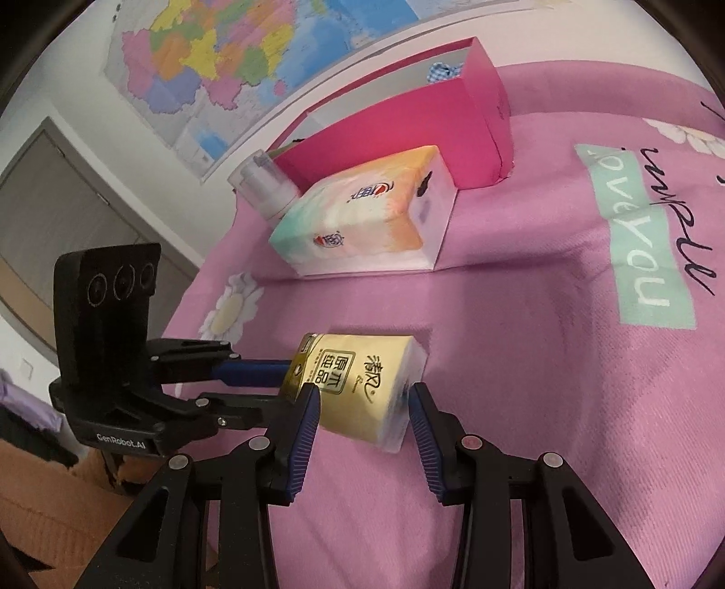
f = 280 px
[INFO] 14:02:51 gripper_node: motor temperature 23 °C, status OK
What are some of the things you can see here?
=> Boxes, a gripper, a flowered cloth, a map and a door
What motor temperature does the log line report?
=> 23 °C
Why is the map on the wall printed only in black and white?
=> It isn't; the map is multicoloured.
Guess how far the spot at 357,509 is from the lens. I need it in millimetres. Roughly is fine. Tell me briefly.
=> Looks like 113 mm.
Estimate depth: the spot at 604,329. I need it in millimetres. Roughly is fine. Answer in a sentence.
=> I'd estimate 93 mm.
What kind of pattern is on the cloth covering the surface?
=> It has white daisy-like flowers and printed words on it.
